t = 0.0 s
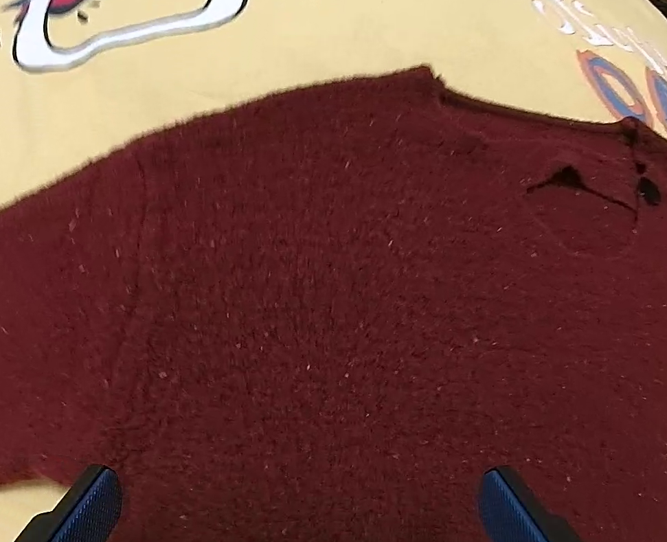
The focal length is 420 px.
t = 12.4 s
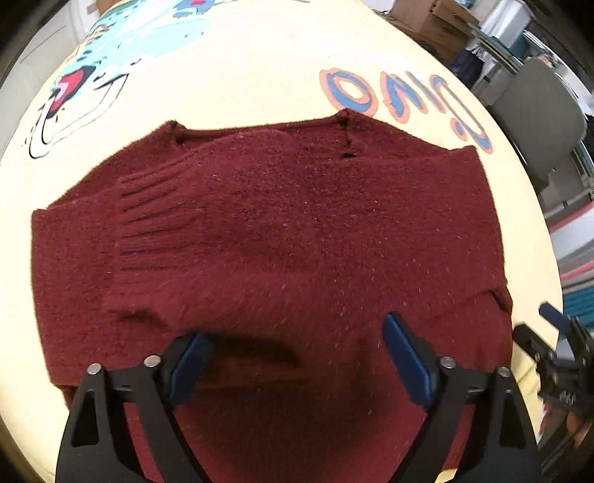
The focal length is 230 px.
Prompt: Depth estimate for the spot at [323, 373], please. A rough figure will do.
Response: About 12cm.

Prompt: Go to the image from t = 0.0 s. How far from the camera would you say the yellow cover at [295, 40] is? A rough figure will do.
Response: About 28cm.

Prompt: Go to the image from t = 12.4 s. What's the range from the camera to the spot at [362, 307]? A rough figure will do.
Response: About 13cm.

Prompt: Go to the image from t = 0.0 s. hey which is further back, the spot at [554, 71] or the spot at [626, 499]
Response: The spot at [554, 71].

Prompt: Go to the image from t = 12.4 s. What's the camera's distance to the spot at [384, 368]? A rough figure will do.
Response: About 13cm.

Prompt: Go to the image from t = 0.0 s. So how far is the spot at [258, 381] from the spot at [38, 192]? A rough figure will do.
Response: About 17cm.

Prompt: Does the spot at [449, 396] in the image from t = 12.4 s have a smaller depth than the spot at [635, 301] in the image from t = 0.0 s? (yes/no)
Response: Yes.

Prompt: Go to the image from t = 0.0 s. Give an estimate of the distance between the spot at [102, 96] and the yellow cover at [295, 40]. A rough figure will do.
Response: About 14cm.

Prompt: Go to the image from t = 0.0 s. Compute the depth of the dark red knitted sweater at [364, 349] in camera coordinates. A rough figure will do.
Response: About 17cm.

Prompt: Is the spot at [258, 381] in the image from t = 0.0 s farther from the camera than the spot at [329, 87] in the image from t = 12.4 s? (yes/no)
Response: No.

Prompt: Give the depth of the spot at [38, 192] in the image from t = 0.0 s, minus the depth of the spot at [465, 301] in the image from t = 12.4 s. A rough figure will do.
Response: 5cm.

